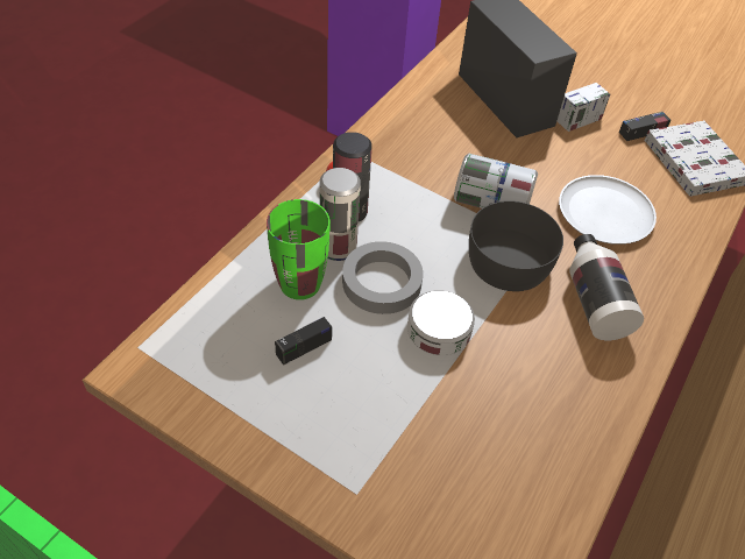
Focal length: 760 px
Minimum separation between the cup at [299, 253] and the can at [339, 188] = 0.7 in
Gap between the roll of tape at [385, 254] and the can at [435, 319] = 0.4 in
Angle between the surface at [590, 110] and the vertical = 0°
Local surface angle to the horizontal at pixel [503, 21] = 1°
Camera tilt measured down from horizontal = 50°
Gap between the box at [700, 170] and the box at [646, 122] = 0.3 in
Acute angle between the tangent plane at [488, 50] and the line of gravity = 0°
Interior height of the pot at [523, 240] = 2.1 in
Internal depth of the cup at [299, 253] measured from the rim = 4.5 in
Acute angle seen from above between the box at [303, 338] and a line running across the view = 34°
